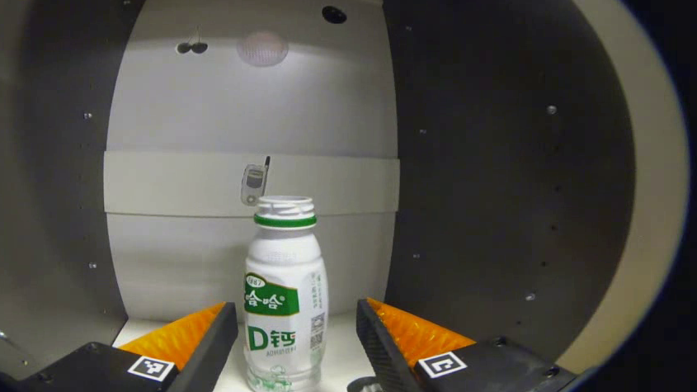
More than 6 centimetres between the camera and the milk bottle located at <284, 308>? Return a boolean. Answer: True
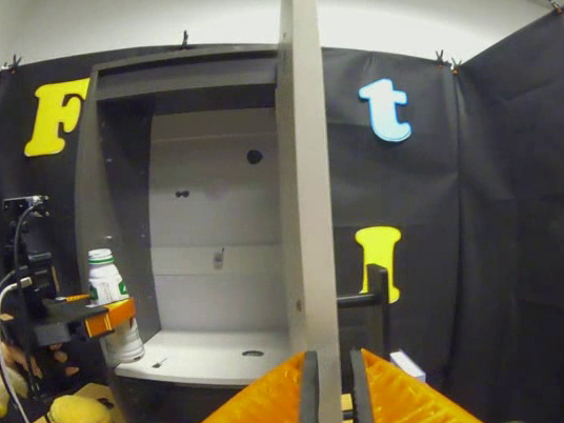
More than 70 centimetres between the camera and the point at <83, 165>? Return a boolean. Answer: False
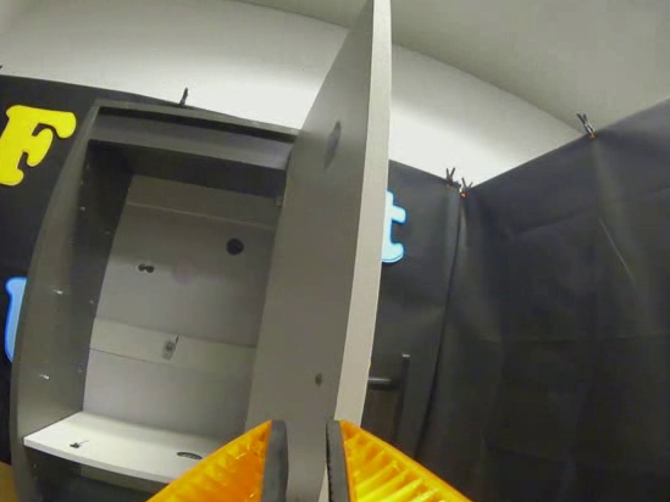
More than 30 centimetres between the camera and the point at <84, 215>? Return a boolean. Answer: True
